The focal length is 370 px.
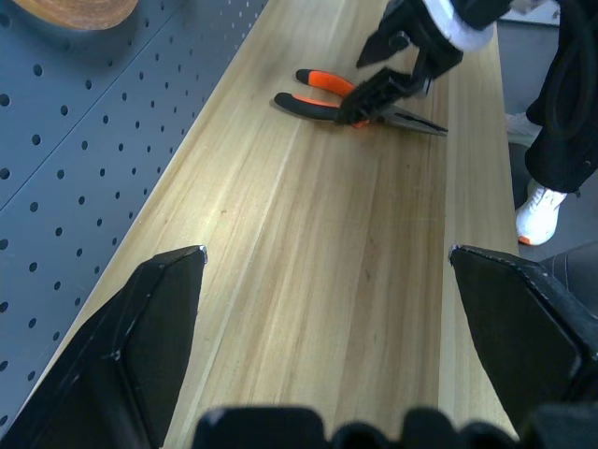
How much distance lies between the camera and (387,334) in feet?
0.792

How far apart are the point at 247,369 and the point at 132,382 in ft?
0.581

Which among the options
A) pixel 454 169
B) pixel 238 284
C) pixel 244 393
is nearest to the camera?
pixel 244 393

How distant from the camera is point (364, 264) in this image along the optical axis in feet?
0.888

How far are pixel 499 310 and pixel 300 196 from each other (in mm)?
232

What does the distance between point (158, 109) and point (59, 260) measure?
0.452 feet

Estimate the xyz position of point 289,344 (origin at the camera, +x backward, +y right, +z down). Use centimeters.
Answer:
(-23.7, -0.6, 7.5)

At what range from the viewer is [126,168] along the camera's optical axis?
0.267 metres

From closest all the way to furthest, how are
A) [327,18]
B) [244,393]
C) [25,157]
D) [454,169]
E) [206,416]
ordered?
1. [206,416]
2. [25,157]
3. [244,393]
4. [454,169]
5. [327,18]

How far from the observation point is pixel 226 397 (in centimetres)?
22.0

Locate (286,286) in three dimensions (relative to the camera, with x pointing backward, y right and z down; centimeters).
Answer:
(-26.0, -0.9, 4.1)

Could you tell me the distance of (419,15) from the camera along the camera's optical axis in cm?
24.1

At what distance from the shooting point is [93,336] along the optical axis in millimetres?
63

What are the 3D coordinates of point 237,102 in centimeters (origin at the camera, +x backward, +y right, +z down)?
(-37.1, -6.2, -12.8)

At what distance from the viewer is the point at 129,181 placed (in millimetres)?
274

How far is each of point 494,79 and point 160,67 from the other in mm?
344

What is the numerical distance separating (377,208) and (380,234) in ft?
0.082

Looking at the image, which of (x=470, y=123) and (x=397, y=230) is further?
(x=470, y=123)

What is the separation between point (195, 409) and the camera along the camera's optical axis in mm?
217

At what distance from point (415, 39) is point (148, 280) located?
256mm

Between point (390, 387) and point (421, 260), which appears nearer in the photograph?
point (390, 387)

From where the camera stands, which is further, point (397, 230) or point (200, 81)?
point (200, 81)

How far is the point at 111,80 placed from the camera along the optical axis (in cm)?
23.2
